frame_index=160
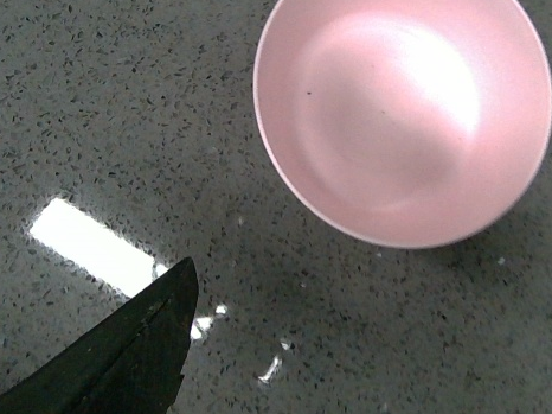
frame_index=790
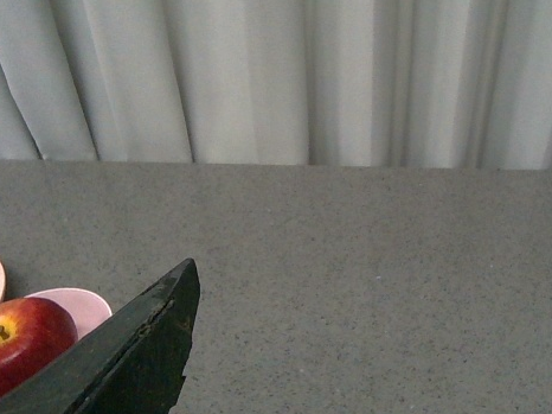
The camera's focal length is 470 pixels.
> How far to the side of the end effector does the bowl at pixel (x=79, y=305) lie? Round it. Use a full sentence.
The left/right displacement of the bowl at pixel (x=79, y=305) relative to the tool tip is 24 centimeters left.
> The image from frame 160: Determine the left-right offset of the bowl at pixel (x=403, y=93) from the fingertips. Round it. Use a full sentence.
With respect to the gripper tips, the lateral displacement of the bowl at pixel (x=403, y=93) is 2 centimeters right.
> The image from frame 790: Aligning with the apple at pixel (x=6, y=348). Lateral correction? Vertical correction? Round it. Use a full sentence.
The gripper is lined up with the apple at pixel (x=6, y=348) once it moves 24 centimeters left and 20 centimeters down.
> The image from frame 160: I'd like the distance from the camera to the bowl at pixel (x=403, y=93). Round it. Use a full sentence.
The distance from the camera to the bowl at pixel (x=403, y=93) comes out to 23 centimeters.
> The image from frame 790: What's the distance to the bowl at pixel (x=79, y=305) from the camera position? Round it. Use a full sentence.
The distance from the camera to the bowl at pixel (x=79, y=305) comes out to 42 centimeters.
